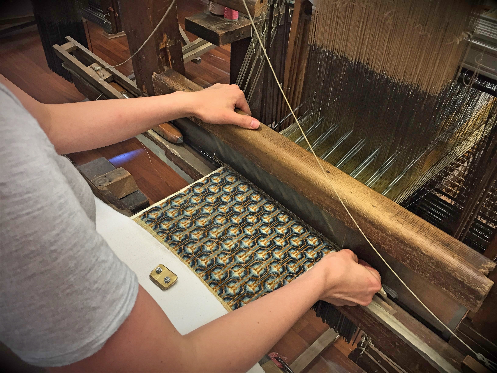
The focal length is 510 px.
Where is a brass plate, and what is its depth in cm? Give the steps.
Pixel: (162, 276)
Edges: (152, 270), (174, 283)
Size in pixels = sqrt((174 - 152)^2 + (283 - 270)^2) = 26 px
Real size ≈ 4.8 cm
Distance from the camera = focal length * real size / size in pixels = 510 * 4.8 / 26 = 94.2 cm
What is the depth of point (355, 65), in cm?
98.9
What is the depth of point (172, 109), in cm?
108.0
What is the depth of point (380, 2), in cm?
88.0
